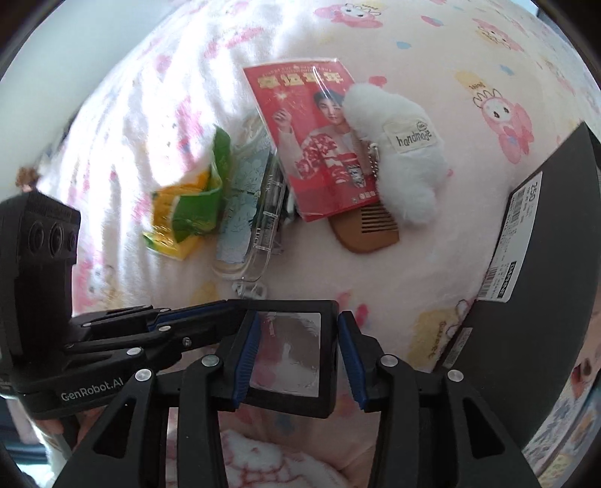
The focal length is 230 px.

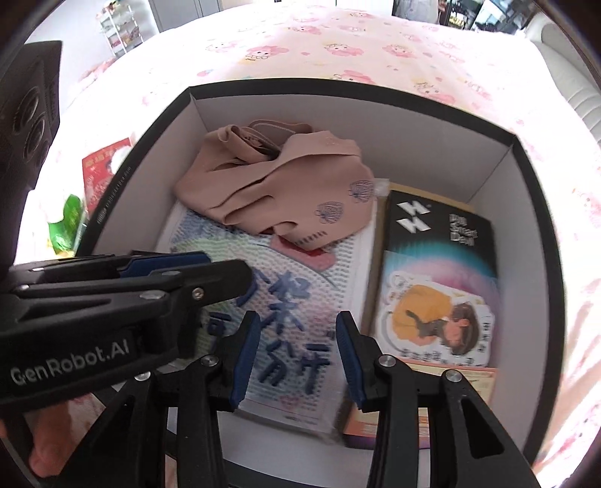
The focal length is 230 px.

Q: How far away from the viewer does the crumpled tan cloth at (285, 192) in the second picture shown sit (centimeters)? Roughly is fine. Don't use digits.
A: seventeen centimetres
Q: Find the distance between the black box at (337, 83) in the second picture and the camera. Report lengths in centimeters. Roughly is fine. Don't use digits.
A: fourteen centimetres
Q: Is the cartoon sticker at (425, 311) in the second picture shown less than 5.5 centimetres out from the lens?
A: no
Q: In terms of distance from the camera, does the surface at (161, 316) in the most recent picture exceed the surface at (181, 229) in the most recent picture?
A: no
